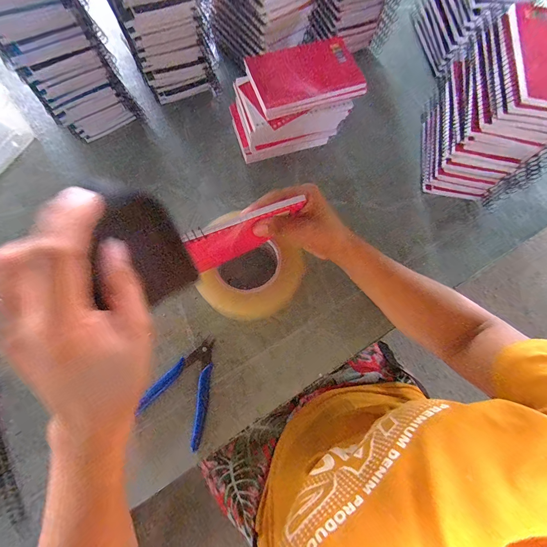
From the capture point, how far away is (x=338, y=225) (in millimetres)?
307

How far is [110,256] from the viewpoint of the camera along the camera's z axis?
18.1cm

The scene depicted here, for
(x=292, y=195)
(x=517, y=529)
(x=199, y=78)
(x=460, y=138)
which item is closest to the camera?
(x=517, y=529)

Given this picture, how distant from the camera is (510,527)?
16.4 cm

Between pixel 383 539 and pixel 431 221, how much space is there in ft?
1.251

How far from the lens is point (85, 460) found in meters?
0.178

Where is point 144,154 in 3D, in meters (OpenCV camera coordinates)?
(-0.210, -0.194, 0.470)

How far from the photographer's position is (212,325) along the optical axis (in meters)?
0.364

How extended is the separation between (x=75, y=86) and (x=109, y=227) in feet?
1.042

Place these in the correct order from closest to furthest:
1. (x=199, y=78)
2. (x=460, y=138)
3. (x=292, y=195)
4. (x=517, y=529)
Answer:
(x=517, y=529) < (x=292, y=195) < (x=460, y=138) < (x=199, y=78)

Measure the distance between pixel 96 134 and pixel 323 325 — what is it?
43.8cm

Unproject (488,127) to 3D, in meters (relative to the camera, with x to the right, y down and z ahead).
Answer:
(0.229, -0.156, 0.308)

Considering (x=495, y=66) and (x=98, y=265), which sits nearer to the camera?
(x=98, y=265)

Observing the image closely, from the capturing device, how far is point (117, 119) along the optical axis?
0.433 meters

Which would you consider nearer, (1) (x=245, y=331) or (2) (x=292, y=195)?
(2) (x=292, y=195)

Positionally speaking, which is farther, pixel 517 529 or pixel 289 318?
pixel 289 318

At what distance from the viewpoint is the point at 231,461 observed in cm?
44.9

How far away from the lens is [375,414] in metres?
0.371

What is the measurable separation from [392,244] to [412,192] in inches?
3.21

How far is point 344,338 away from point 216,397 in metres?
0.174

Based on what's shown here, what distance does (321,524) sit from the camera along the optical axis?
21.5 cm

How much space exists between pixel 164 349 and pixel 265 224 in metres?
0.205

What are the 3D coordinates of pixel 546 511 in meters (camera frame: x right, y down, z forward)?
(0.154, 0.134, 0.163)
